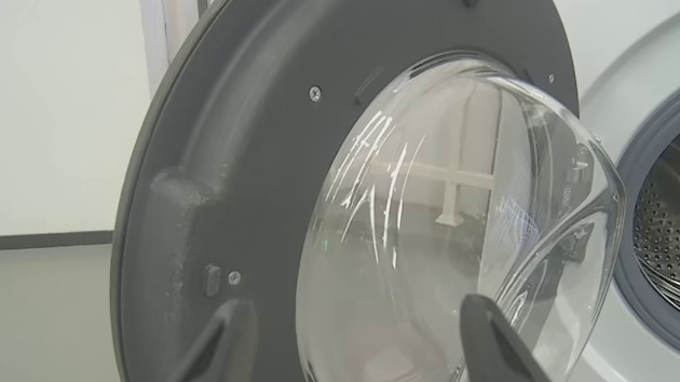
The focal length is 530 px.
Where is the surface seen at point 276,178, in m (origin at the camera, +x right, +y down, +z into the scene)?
(-0.034, -0.005, 0.289)

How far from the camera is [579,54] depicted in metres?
0.571

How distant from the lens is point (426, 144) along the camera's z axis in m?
0.337

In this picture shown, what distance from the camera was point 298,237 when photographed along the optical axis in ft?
1.005

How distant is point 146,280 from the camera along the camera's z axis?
25.7cm

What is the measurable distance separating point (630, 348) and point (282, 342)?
500mm

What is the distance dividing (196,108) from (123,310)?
107 mm

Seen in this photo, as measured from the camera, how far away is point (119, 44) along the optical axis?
1.688 metres

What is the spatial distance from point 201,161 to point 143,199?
0.110ft

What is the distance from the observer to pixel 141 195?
0.261 metres

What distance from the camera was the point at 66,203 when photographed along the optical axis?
1.754m

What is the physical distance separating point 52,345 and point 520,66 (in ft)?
3.834

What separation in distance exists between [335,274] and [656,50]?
1.448ft

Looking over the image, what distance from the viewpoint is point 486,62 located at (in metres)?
0.399

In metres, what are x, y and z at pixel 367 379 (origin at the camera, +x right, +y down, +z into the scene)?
(0.018, 0.124, 0.332)

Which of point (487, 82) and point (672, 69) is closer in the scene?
point (487, 82)

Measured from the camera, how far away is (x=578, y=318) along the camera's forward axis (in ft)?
1.435

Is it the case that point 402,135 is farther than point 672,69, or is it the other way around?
point 672,69

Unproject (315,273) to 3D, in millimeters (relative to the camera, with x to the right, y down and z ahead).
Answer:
(-15, 51, 315)

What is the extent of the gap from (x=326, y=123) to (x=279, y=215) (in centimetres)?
5.9
